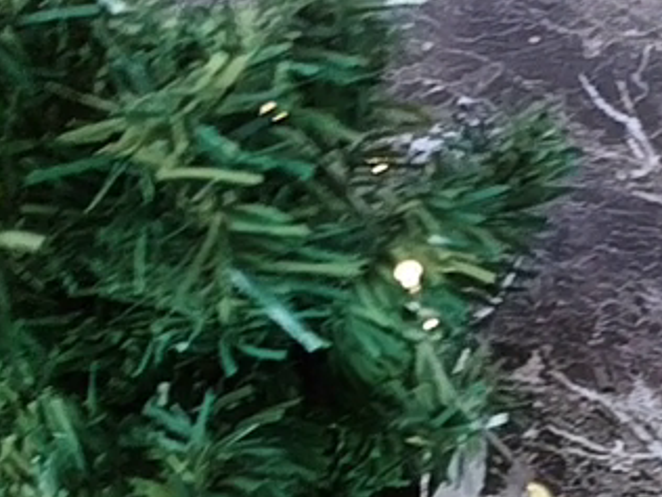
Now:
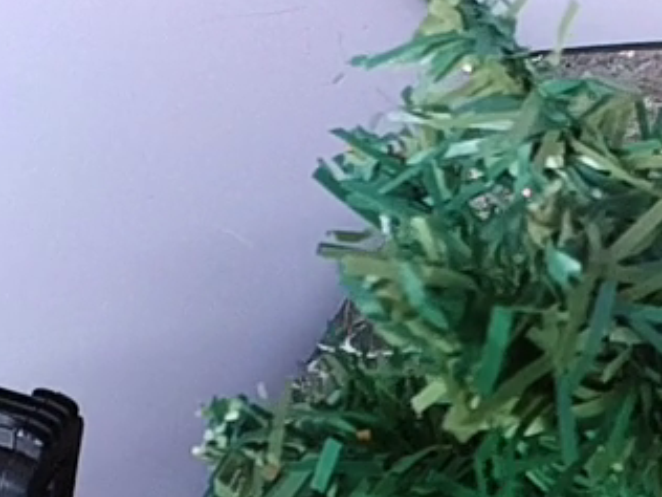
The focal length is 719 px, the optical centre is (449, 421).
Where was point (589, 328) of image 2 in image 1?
moved
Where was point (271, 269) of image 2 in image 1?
out of view
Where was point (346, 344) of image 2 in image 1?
hidden
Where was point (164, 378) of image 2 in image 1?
out of view
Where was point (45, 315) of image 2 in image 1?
out of view
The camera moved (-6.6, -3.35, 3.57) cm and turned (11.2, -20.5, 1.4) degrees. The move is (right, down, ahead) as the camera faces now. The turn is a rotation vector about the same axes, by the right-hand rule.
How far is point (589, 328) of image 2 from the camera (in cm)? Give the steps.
In image 1: it moved, so can't triangulate
Estimated depth ≈ 7.5 cm
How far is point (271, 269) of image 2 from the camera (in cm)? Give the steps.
In image 1: out of view, so can't triangulate
Estimated depth ≈ 63.1 cm
